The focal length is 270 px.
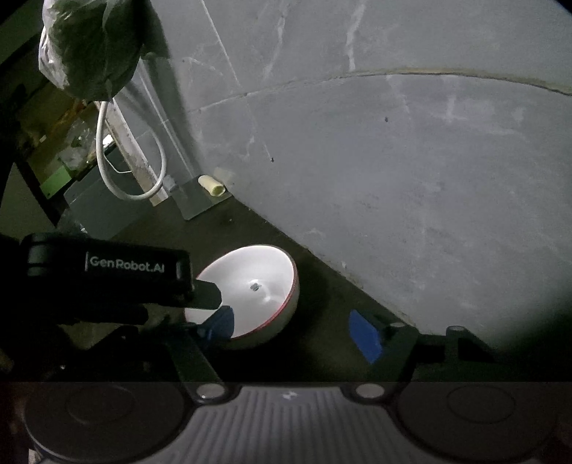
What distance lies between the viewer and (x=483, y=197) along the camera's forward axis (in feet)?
0.225

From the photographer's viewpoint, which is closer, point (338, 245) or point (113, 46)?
point (338, 245)

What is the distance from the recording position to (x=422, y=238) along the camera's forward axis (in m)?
0.106

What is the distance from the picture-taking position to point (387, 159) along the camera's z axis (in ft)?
0.326

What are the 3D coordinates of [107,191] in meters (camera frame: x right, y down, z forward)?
(-0.735, -0.175, 0.945)

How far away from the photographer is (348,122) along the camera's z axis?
105 mm

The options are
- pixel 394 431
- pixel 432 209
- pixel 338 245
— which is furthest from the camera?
pixel 338 245

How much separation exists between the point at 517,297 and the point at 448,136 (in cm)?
6.2

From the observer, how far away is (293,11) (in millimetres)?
85

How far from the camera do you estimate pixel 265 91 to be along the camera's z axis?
5.71 inches

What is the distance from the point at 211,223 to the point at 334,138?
256 millimetres

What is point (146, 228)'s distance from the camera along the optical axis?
43.2 cm

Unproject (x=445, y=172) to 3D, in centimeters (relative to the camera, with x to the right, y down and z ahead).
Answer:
(5.2, -2.0, 7.8)

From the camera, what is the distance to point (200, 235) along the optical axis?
0.332 m

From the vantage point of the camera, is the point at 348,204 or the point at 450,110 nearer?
the point at 450,110

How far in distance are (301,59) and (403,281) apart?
12.2 cm

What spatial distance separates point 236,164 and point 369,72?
0.728 ft
